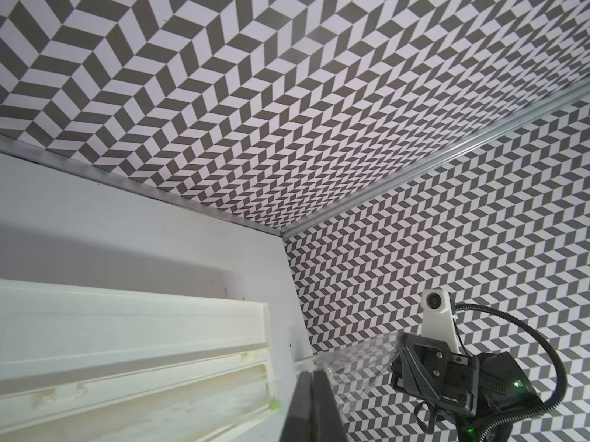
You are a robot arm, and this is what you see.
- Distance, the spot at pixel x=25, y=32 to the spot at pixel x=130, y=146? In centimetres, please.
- 16.1 centimetres
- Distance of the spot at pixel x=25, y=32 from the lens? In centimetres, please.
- 22.1 centimetres
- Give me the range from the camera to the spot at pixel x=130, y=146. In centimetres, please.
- 37.3 centimetres
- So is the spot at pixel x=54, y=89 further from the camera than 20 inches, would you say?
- No
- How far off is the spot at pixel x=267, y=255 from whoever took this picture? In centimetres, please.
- 79.1 centimetres
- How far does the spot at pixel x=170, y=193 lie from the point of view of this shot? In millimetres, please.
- 502 millimetres
